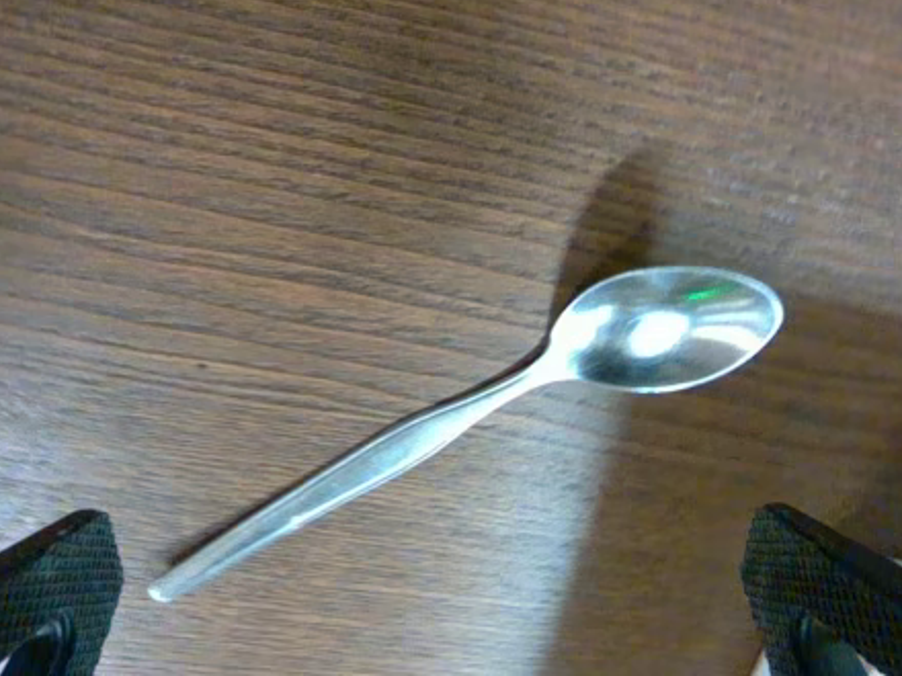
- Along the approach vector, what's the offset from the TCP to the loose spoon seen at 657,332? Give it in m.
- 0.037 metres
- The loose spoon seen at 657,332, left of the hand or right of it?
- right
